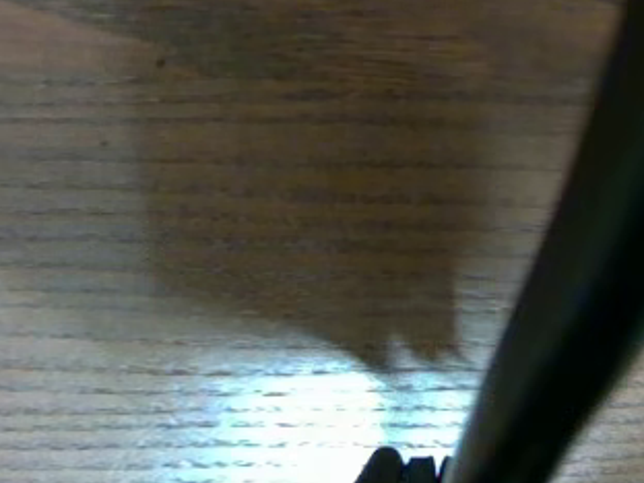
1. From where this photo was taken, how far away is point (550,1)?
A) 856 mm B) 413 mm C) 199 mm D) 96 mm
D
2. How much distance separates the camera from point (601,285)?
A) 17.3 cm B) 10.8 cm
B
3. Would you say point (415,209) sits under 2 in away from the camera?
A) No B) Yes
A
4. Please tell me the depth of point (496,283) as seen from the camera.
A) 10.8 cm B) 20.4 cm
A
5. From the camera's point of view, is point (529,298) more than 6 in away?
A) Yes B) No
B
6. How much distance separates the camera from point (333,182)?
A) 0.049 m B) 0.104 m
B
